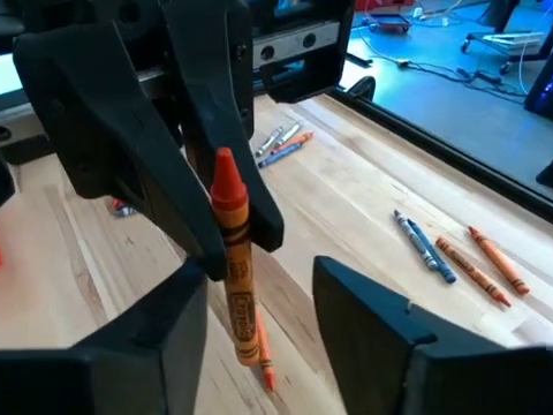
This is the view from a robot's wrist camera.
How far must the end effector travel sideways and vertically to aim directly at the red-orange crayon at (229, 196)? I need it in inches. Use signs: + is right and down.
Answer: -0.4, -1.1
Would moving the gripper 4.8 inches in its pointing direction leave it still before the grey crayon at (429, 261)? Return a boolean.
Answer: True
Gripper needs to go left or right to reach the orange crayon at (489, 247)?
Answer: right
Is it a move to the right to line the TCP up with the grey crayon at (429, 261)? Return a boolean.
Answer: True
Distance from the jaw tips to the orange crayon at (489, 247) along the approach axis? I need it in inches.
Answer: 10.6
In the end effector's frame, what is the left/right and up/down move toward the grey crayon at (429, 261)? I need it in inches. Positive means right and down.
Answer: 7.8, 5.3
